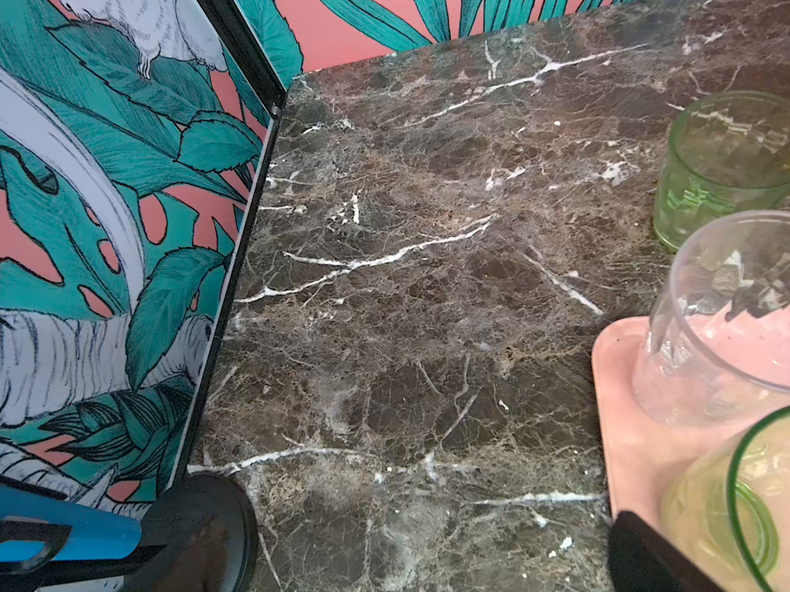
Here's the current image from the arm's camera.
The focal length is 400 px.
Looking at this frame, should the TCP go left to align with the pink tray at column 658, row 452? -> no
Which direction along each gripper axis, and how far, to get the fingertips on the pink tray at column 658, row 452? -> 17.4 cm right / 12.2 cm down / 14.2 cm forward
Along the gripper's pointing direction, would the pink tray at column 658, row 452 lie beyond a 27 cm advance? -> no
